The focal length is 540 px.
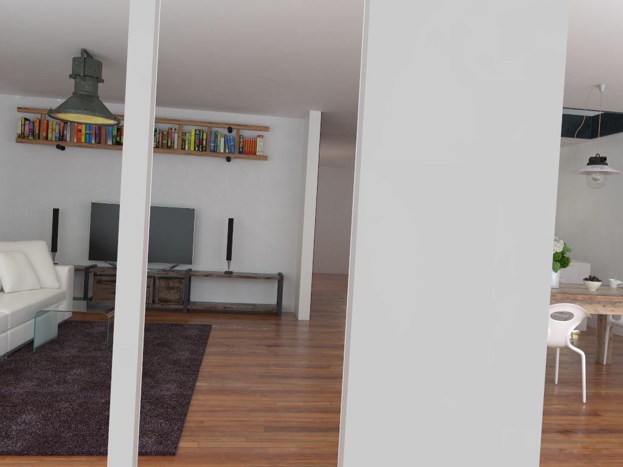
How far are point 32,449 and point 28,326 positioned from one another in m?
2.09

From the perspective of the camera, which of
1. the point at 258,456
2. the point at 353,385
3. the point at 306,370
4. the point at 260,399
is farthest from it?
the point at 306,370

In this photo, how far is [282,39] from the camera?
3969 mm

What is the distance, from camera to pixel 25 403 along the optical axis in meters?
3.17

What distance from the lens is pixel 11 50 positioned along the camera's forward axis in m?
4.62

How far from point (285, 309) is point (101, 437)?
14.2 feet

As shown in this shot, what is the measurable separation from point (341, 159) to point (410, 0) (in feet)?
29.6

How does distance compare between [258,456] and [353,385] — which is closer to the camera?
[353,385]

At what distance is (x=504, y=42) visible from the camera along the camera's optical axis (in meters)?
2.07

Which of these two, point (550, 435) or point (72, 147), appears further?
point (72, 147)

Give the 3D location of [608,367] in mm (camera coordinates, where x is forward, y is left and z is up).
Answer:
(4950, -2721, -1231)

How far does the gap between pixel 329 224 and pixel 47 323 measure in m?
8.60

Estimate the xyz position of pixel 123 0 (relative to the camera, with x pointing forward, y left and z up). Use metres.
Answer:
(3.41, 1.18, 1.47)

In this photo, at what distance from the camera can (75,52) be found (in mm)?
4588

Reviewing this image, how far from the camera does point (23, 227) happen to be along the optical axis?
6571mm

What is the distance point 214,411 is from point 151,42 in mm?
2213

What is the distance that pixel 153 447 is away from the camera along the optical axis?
266 cm

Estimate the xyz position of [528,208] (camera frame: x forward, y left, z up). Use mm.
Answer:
(2105, -846, 96)

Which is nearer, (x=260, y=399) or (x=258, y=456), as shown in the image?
(x=258, y=456)

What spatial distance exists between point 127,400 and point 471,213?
1452mm

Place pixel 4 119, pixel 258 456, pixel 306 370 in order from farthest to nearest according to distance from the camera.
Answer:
pixel 4 119 > pixel 306 370 > pixel 258 456

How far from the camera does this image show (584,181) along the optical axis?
7.51 m

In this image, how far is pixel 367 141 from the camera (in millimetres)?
2017
